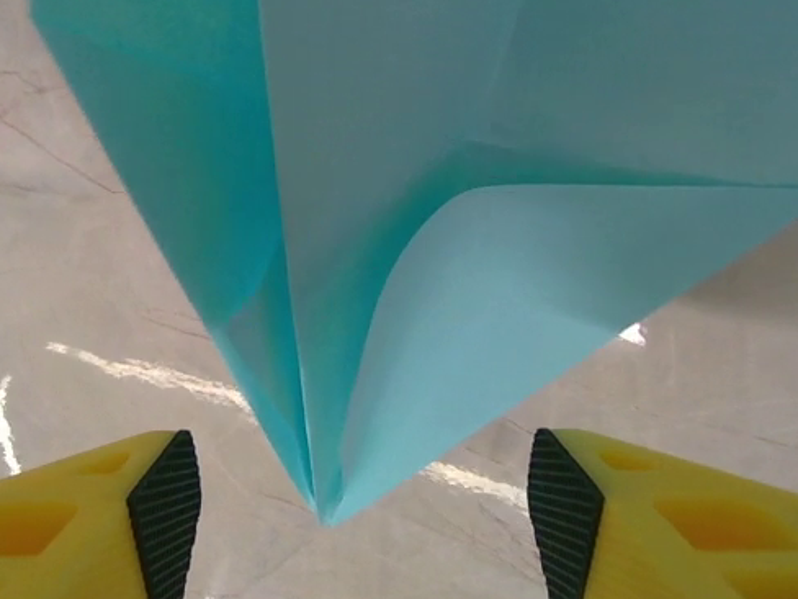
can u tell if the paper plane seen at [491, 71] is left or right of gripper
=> Right
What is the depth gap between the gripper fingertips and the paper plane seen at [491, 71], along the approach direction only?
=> 35 millimeters
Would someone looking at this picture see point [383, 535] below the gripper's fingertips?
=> Yes
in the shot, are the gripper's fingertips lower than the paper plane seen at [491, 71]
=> Yes
